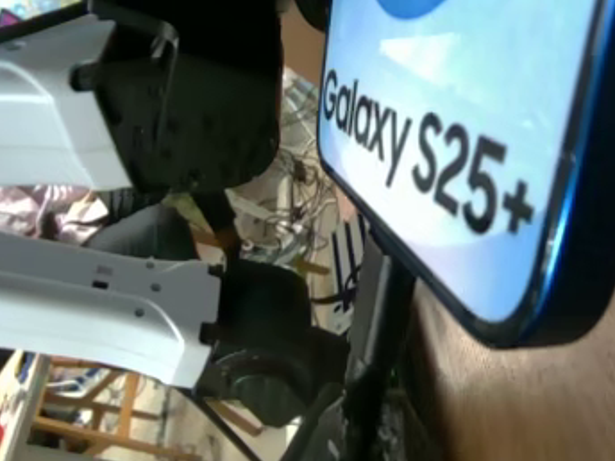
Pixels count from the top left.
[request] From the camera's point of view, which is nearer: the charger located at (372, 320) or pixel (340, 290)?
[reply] The charger located at (372, 320).
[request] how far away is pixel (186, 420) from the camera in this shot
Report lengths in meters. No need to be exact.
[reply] 2.53 m.
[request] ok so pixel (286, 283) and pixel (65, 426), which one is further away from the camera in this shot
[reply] Pixel (65, 426).
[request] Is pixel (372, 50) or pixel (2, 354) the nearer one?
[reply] Pixel (372, 50).
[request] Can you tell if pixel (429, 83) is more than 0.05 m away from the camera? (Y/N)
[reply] Y.
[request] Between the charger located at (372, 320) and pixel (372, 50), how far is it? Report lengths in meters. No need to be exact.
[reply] 0.04 m.
